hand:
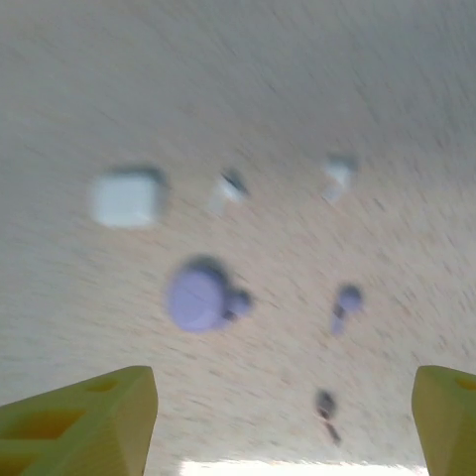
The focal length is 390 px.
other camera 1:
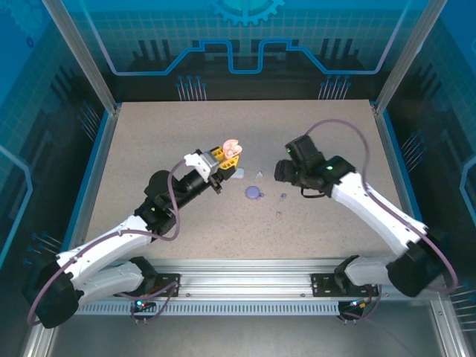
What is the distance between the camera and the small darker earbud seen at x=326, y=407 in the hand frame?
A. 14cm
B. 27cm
B
